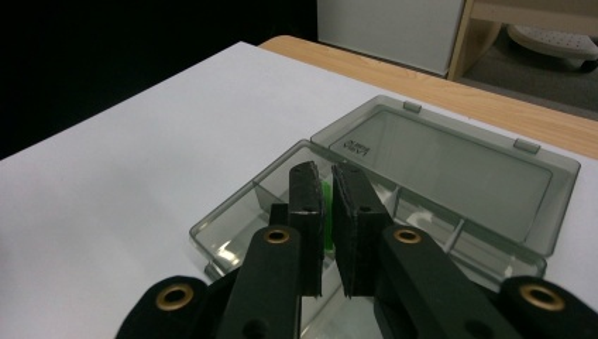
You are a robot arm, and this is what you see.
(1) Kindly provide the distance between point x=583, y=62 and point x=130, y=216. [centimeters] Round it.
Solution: Estimated: 189 cm.
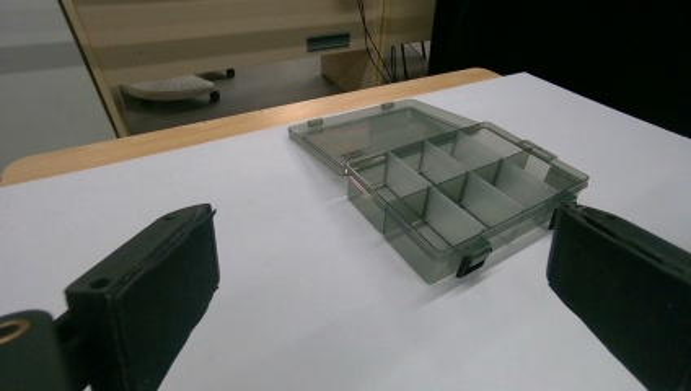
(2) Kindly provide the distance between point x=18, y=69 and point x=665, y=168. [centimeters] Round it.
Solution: Estimated: 151 cm.
